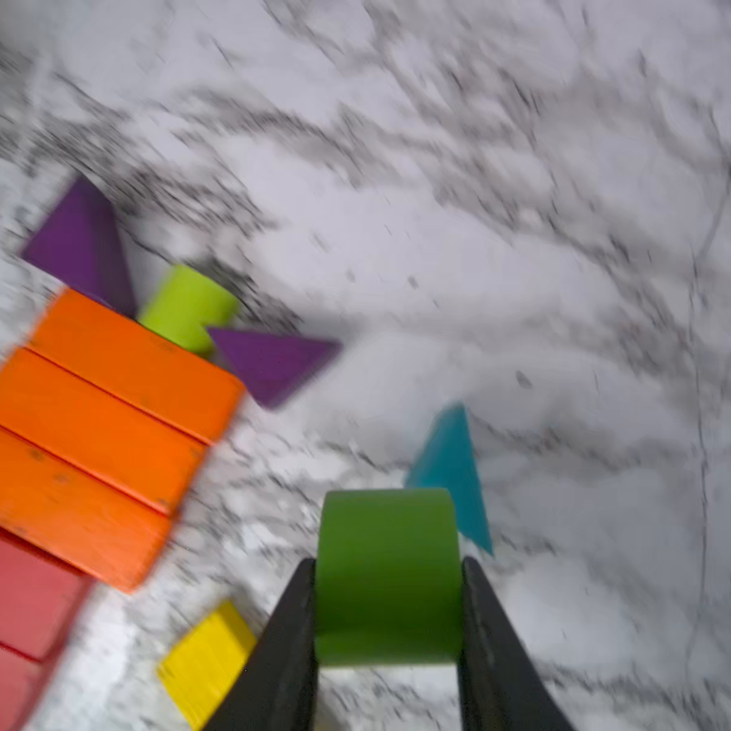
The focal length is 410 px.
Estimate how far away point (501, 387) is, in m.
0.205
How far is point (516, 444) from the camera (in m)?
0.201
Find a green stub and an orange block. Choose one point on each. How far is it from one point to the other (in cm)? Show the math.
Green stub: at (388, 580), depth ≈ 8.2 cm
Orange block: at (88, 339), depth ≈ 17.6 cm
Offset in the image plane ≈ 13.8 cm
Depth offset = 17.6 - 8.2 = 9.4 cm
Distance = √(offset in the image plane² + depth offset²) = √(13.8² + 9.4²) = 16.7 cm
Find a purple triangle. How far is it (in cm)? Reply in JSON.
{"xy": [275, 363], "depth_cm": 16.7}
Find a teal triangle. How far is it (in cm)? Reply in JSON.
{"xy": [446, 465], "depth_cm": 16.6}
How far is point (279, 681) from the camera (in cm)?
6.3
